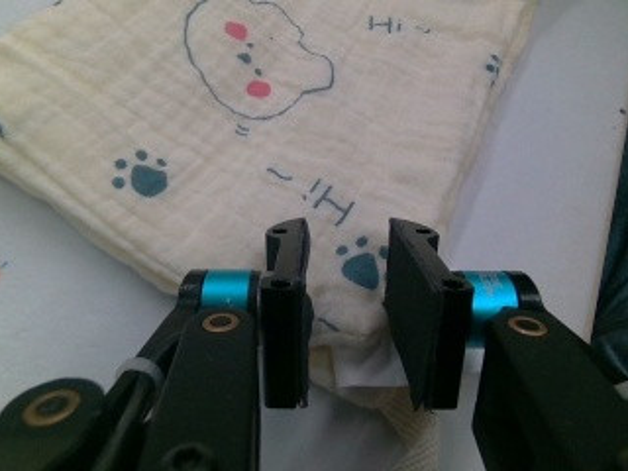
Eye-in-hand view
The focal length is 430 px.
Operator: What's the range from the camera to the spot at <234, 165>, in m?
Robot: approximately 0.111 meters
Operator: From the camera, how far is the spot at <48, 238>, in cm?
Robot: approximately 11.7 centimeters
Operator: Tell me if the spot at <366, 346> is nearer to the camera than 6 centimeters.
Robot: no
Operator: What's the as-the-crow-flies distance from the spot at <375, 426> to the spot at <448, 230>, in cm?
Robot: approximately 6.3 centimeters
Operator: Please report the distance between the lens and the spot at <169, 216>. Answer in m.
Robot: approximately 0.113 meters
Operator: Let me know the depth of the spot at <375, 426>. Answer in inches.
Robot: approximately 4.0 inches
